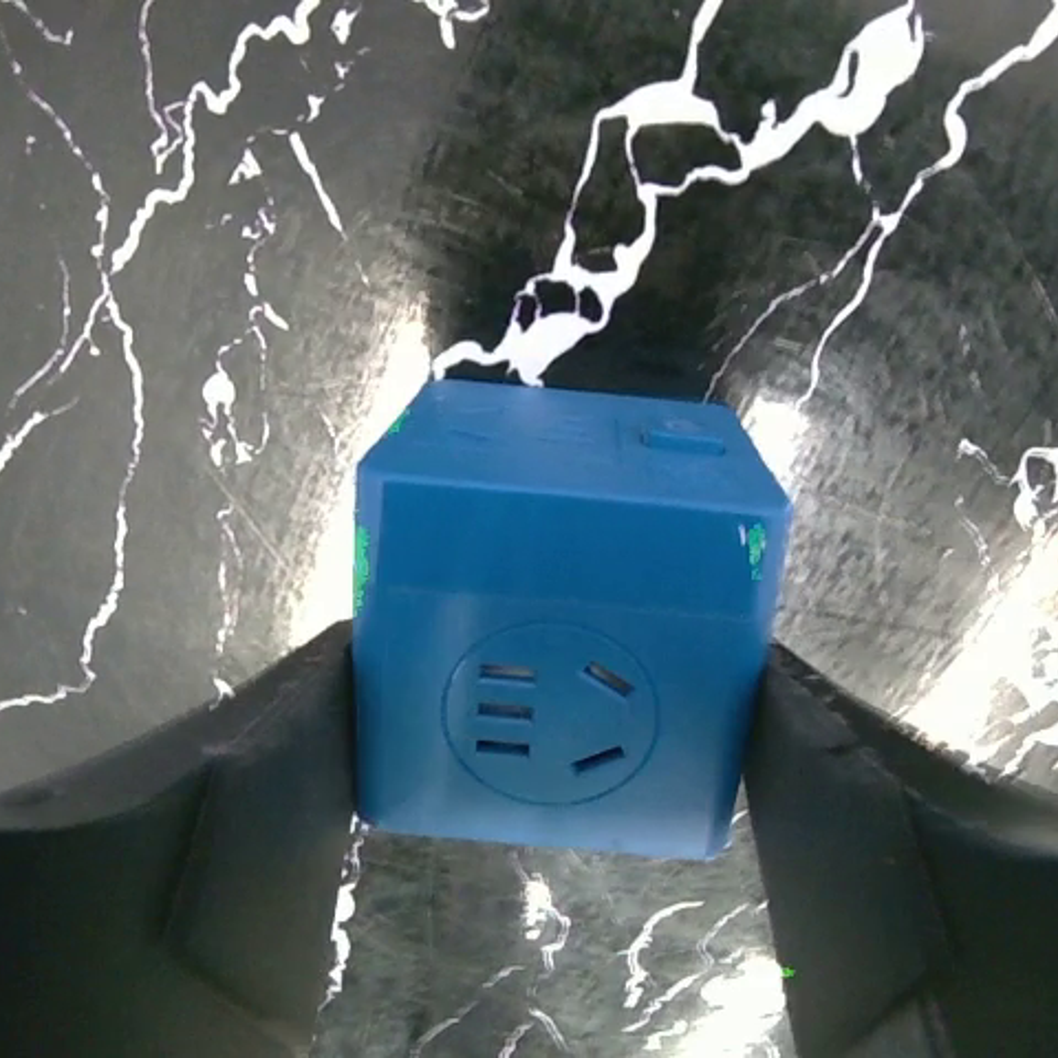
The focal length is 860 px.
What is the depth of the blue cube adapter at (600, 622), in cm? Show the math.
Real size ≈ 5.7 cm
Edge pixels: (355, 600), (767, 637)
Apparent size = √((767 − 355)² + (637 − 600)²) = 414 px
Distance from the camera = focal length × real size ÷ apparent size = 860 × 5.7 ÷ 414 = 11.8 cm
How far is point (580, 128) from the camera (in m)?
0.149
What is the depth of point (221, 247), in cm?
15.9
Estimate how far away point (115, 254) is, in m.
0.159
